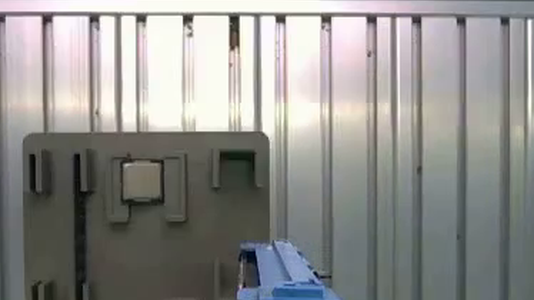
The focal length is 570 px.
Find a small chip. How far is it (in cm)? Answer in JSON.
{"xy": [139, 180], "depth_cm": 47.1}
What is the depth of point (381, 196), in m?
0.500
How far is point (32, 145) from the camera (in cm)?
47.4
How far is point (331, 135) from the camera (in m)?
0.497
